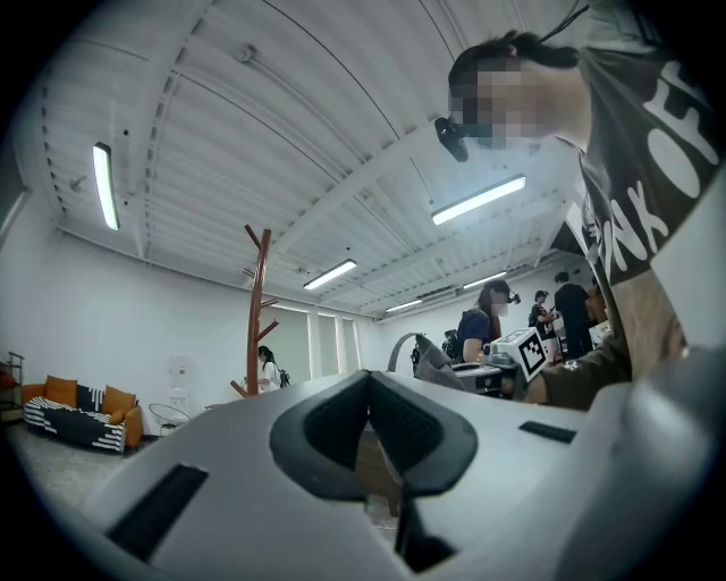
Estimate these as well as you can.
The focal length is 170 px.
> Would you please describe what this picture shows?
A fisheye view over a gripper's dark jaws shows a white-walled room with several people, some wearing headgear, a wooden coat stand and a sofa with orange cushions.
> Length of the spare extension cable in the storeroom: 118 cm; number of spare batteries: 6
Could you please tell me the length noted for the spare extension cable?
The spare extension cable is noted as 118 cm long.
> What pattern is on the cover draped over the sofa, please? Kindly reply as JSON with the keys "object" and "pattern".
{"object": "sofa cover", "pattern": "black and white stripes"}
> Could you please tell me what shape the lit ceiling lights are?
Long and rectangular
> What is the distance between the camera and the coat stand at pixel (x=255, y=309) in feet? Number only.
1.6
